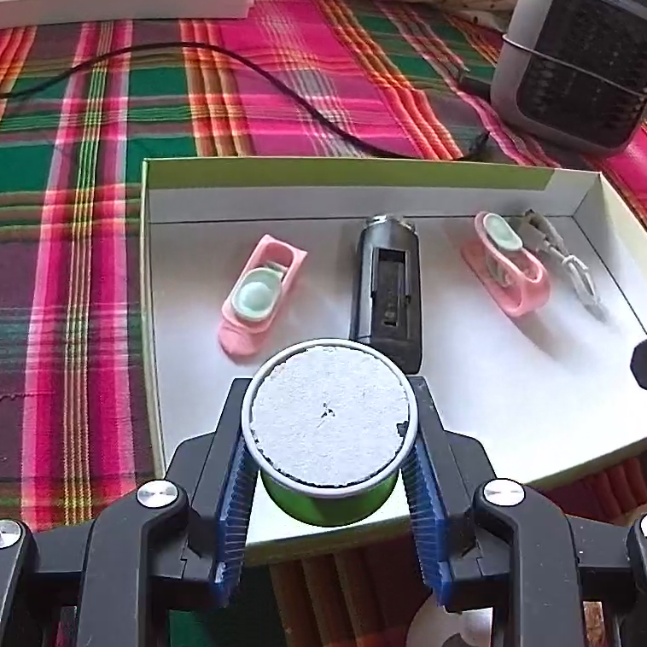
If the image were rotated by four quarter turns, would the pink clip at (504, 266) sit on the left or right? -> right
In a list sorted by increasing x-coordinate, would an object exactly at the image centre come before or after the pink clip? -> before
